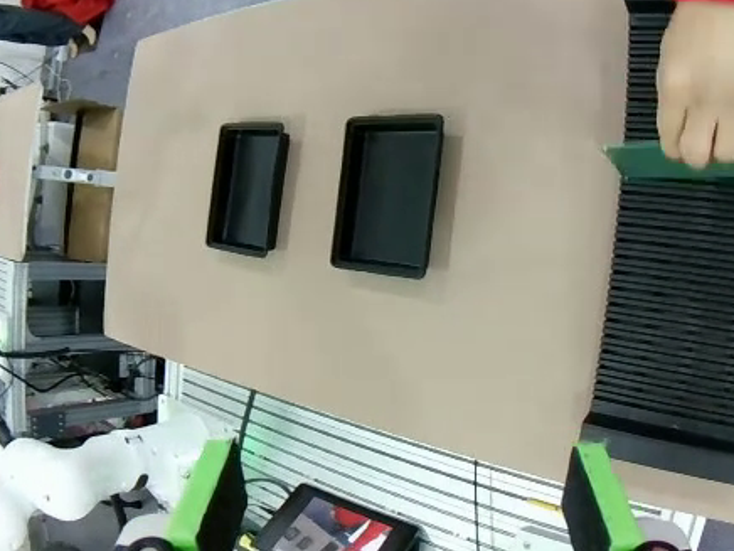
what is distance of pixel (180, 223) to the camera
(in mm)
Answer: approximately 982 mm
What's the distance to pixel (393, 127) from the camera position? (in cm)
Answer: approximately 71.6 cm
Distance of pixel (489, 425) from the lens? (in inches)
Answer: approximately 25.8 in
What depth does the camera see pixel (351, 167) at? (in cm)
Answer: approximately 74.5 cm
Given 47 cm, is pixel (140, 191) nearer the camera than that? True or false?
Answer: false
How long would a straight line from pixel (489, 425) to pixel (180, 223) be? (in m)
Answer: approximately 0.609 m
